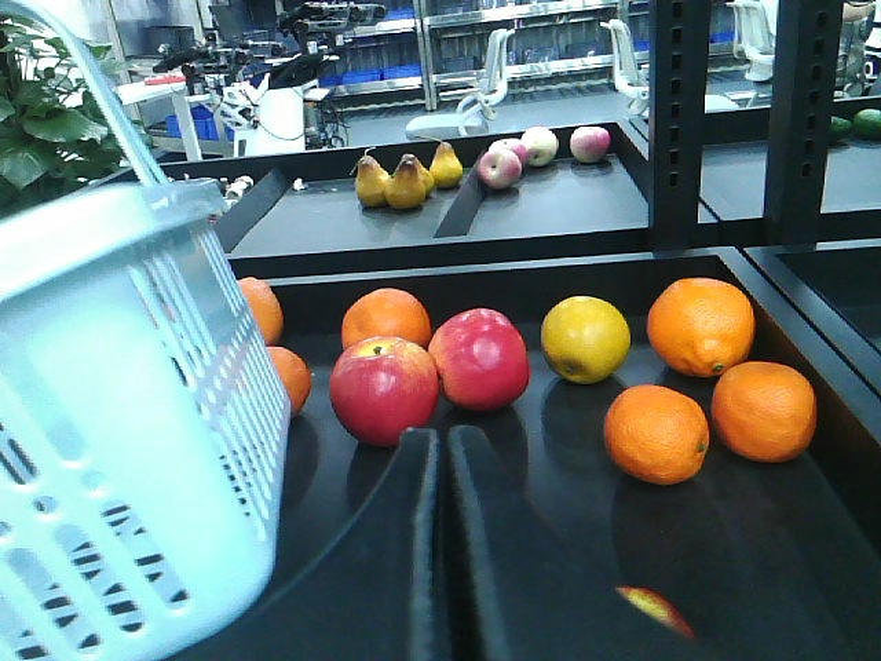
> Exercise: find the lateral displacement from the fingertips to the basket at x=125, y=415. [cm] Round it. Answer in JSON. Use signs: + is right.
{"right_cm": -12}
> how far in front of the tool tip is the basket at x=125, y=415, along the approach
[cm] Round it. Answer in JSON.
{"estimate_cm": 13}
